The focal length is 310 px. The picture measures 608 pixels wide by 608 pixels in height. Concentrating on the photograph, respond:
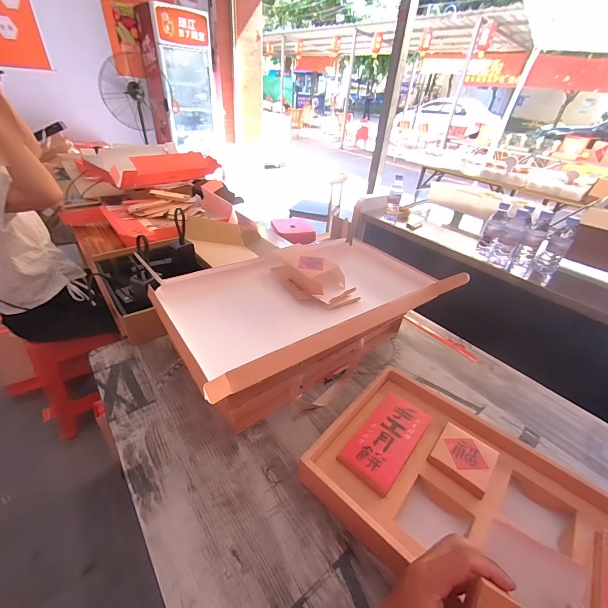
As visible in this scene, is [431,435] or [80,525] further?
[80,525]

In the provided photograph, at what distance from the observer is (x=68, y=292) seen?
1.095m

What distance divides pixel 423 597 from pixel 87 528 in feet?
3.997

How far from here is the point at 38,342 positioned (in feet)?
3.650

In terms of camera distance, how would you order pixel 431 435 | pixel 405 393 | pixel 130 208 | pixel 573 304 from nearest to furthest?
pixel 431 435 → pixel 405 393 → pixel 573 304 → pixel 130 208

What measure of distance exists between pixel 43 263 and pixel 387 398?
3.924ft

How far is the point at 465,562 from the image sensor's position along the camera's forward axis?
291 millimetres

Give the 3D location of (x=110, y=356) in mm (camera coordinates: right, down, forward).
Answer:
(-434, 117, 686)

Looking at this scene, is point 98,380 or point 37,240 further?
point 37,240

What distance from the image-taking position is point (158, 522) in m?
0.430

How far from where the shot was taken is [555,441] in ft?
1.928

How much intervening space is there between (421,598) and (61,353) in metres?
1.344

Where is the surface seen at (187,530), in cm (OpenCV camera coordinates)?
(-16.2, 31.6, 42.4)

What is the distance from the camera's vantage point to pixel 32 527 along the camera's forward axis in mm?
1022

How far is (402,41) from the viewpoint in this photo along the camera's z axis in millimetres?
2058

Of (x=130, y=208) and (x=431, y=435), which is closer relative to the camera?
(x=431, y=435)

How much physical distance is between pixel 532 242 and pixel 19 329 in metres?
1.753

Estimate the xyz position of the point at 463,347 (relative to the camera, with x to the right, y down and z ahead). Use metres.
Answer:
(0.418, 0.114, 0.799)

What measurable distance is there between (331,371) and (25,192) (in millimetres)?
905

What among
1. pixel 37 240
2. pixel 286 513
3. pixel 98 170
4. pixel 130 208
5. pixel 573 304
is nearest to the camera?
pixel 286 513

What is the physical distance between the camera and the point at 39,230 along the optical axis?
104.1 cm

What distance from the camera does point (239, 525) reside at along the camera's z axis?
43.3cm

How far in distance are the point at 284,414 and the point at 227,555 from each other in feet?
0.754
